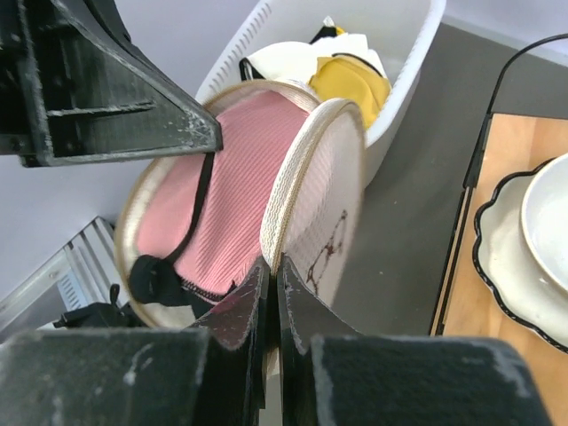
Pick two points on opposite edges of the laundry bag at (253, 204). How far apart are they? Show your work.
Physical size: about 13.3 cm
Edge pixels: (126, 204), (359, 204)
Apparent size = 359 - 126 = 233 px
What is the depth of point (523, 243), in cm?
21.8
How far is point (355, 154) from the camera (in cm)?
18.8
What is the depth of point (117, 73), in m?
0.16
